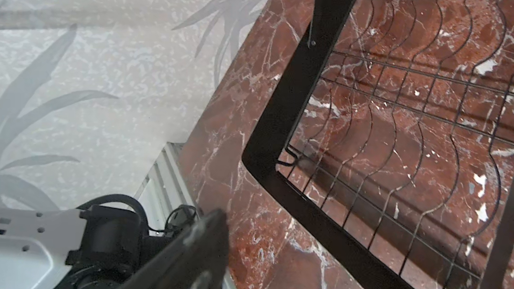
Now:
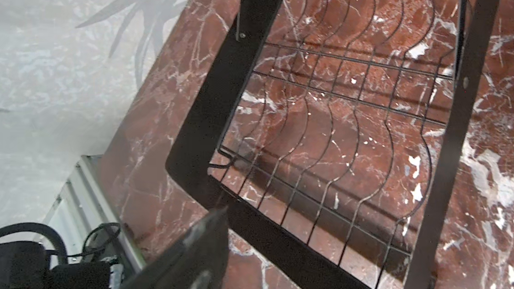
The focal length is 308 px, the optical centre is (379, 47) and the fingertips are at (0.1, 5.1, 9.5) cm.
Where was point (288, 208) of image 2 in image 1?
[349, 212]
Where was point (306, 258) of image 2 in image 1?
[366, 263]
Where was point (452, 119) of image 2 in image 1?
out of view
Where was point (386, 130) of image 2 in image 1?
[450, 144]
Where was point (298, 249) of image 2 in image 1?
[358, 253]
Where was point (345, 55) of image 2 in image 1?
[410, 67]
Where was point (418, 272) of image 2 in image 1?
out of view
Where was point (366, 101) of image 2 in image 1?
[430, 113]
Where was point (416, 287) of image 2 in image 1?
out of view
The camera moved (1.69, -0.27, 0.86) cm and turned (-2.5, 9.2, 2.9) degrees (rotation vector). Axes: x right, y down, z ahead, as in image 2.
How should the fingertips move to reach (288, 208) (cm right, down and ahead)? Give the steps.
Same point in image 1: (349, 212)
Lens distortion: small
Corrected for the turn = (349, 212) rotated by (2.5, -9.2, -2.9) degrees = (307, 202)
Disparity in x = 307 - 288 = 19 px
Pixels from centre = 307 - 379 = -72 px
Depth = (focal length · move right - pixels from centre · move ahead) / disparity = (308 · 1.69 - (-72) · 0.86) / 19 = (520.52 - (-61.92)) / 19 = 582.44 / 19 = 30.7 cm
Right of the camera ≈ -9.1 cm
Down from the camera ≈ 15.0 cm
From the fingertips = (right, down, depth) - fingertips = (-9.1, 15.0, 30.7) - (0.1, 5.1, 9.5) = (-9.2, 9.9, 21.2) cm
Between the fingers? no
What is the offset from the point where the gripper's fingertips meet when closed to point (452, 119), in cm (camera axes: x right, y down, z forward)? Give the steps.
Same point in image 1: out of view, so can't triangulate
Estimated depth ≈ 20.5 cm
Right of the camera ≈ 4.9 cm
Down from the camera ≈ 4.5 cm
From the fingertips = (right, down, depth) - fingertips = (4.9, 4.5, 20.5) - (0.1, 5.1, 9.5) = (4.8, -0.6, 11.0) cm
Between the fingers? no
